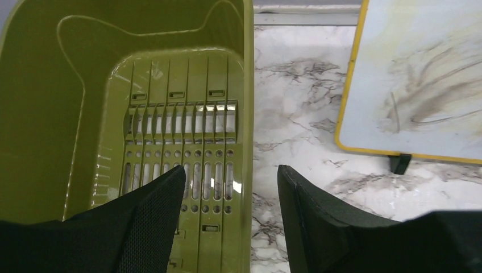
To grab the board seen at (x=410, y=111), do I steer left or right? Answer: right
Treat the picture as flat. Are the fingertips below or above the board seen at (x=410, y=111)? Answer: below
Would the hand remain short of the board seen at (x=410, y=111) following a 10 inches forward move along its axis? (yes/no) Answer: no
